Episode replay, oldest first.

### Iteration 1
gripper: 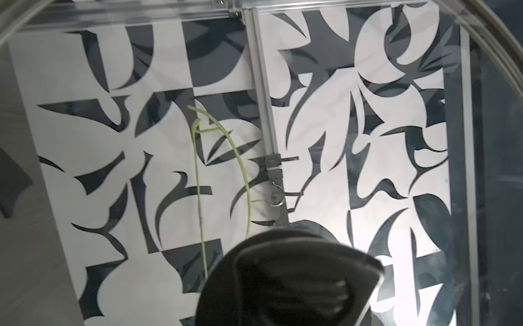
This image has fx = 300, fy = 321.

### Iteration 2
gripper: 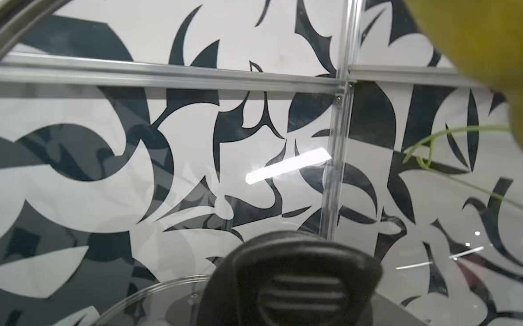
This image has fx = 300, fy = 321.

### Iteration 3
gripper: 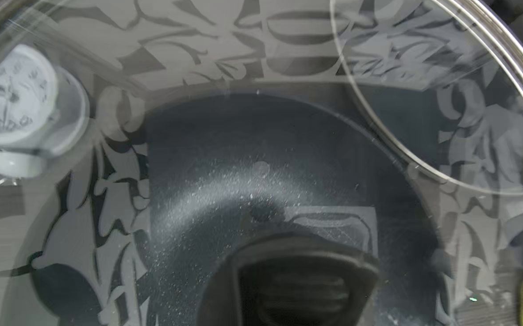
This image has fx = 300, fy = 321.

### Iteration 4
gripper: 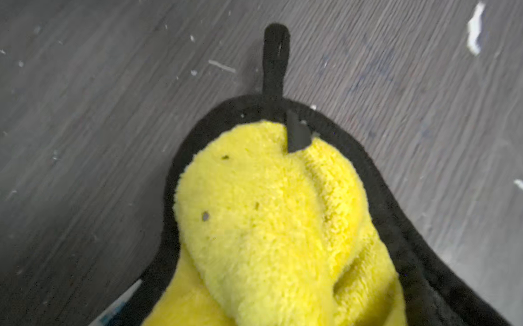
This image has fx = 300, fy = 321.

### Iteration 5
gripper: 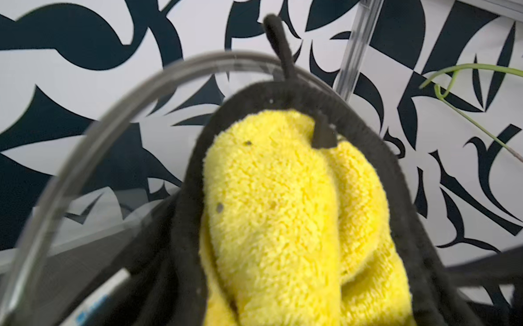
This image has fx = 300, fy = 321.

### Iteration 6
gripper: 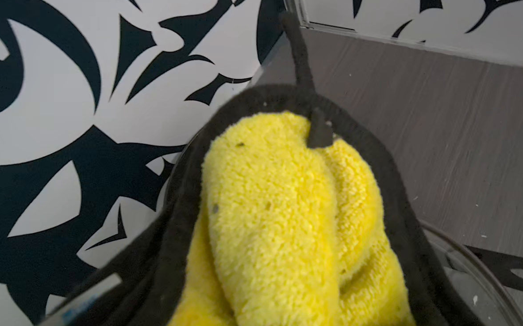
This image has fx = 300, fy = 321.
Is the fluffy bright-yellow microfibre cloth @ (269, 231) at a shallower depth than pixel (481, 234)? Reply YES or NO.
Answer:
YES
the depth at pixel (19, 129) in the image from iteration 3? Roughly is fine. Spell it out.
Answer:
Twenty-eight centimetres
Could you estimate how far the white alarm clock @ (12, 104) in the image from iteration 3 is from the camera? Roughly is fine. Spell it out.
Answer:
Twenty-eight centimetres
